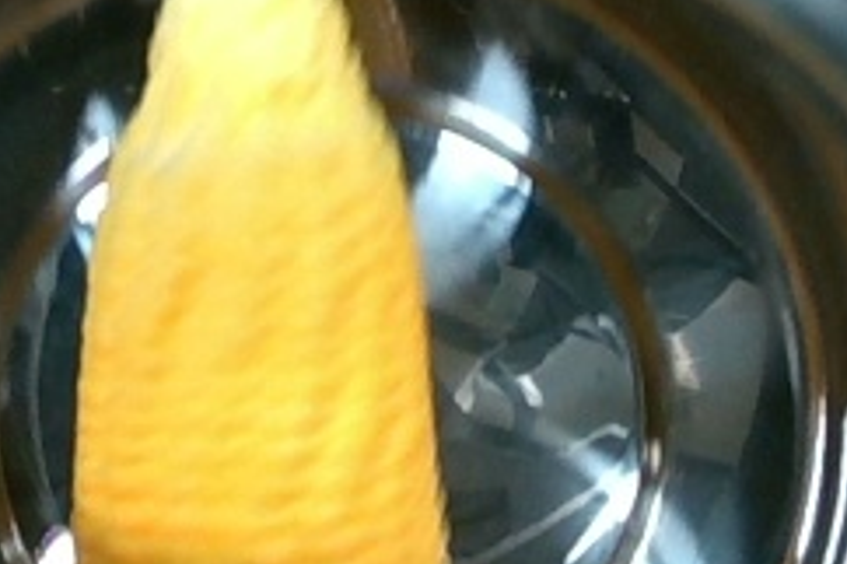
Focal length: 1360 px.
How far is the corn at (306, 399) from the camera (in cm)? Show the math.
True size ≈ 5.0 cm
Opposite edges: (78, 399), (432, 399)
Size in pixels = 432 - 78 = 354 px
Distance from the camera = focal length · true size / size in pixels = 1360 · 5.0 / 354 = 19.2 cm
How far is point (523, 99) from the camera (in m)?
0.243
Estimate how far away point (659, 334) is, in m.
0.252
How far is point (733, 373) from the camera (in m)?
0.249
